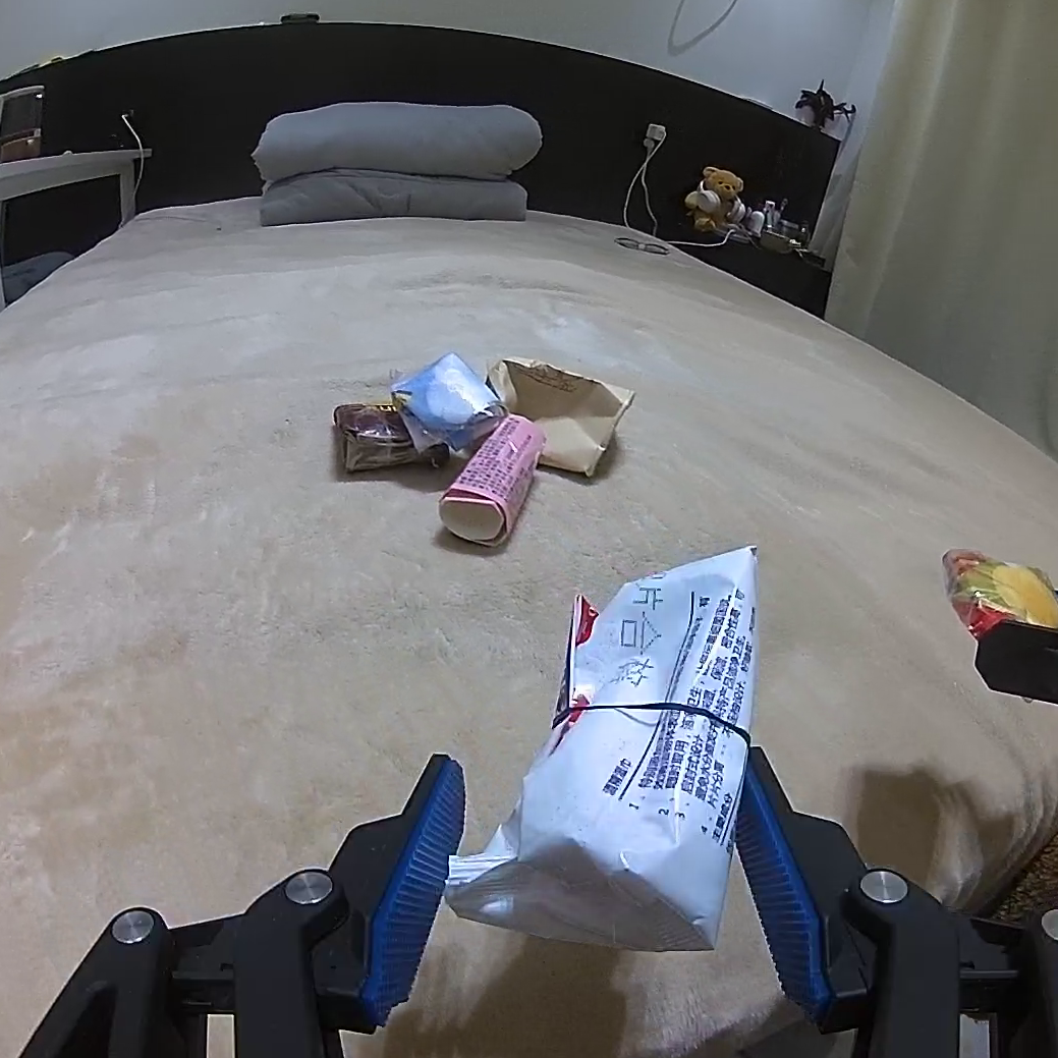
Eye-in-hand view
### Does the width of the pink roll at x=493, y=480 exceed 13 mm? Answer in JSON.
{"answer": true}

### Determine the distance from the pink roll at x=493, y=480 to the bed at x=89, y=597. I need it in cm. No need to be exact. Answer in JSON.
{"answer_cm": 19}

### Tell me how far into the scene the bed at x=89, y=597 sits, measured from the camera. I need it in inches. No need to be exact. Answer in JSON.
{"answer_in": 8}

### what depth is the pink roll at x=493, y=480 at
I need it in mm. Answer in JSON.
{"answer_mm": 262}

